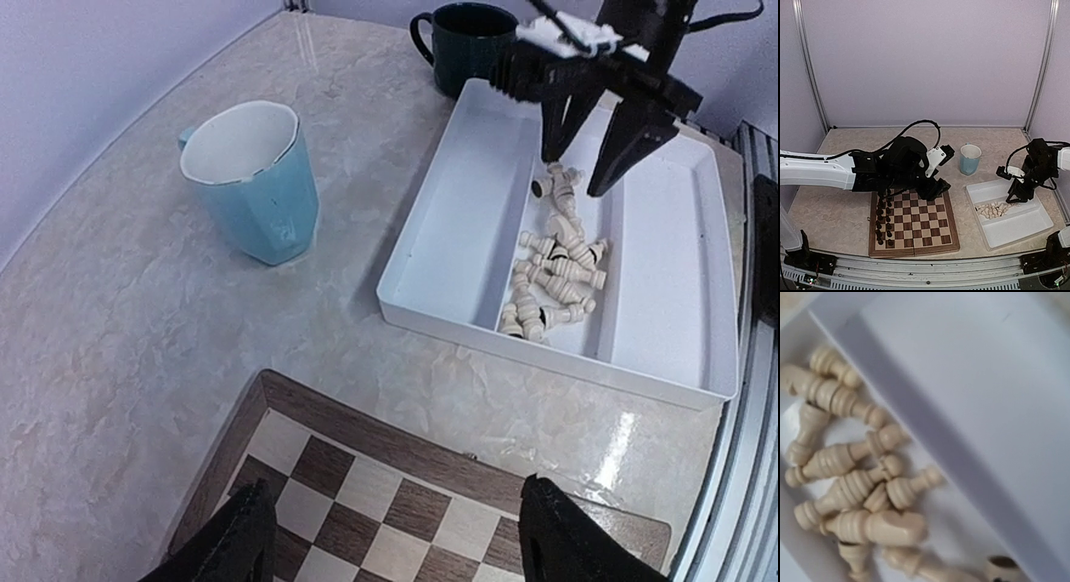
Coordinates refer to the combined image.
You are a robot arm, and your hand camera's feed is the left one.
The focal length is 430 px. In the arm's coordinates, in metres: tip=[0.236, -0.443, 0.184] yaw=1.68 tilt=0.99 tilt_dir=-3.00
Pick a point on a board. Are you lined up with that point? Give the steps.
Board: pixel (365, 486)
Going straight down, the gripper lands at: (408, 513)
Gap right in the picture ≈ -0.025 m
Gap up in the picture ≈ 0.018 m
Picture right, in the arm's axes = (cos(yaw), sin(yaw)) = (cos(1.68), sin(1.68)) = (-0.109, 0.994)
Picture up, in the arm's axes = (-sin(yaw), cos(yaw)) = (-0.994, -0.109)
Move = gap right * picture right + gap up * picture up = -0.025 * (-0.109, 0.994) + 0.018 * (-0.994, -0.109) = (-0.015, -0.027) m
Goal = tip + move = (0.236, -0.443) + (-0.015, -0.027) = (0.221, -0.470) m
Length of the move = sqrt((-0.015)^2 + (-0.027)^2) = 0.031 m
Lined up (within 0.02 m)? 0.031 >= 0.02, so no
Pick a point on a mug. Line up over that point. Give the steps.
Mug: pixel (256, 182)
Going straight down, the gripper lands at: (408, 513)
Gap right in the picture ≈ -0.082 m
Gap up in the picture ≈ 0.178 m
Picture right, in the arm's axes = (cos(yaw), sin(yaw)) = (cos(1.68), sin(1.68)) = (-0.109, 0.994)
Picture up, in the arm's axes = (-sin(yaw), cos(yaw)) = (-0.994, -0.109)
Move = gap right * picture right + gap up * picture up = -0.082 * (-0.109, 0.994) + 0.178 * (-0.994, -0.109) = (-0.168, -0.101) m
Goal = tip + move = (0.236, -0.443) + (-0.168, -0.101) = (0.068, -0.544) m
Length of the move = sqrt((-0.168)^2 + (-0.101)^2) = 0.196 m
Lined up before moving (within 0.02 m)? 0.196 >= 0.02, so no
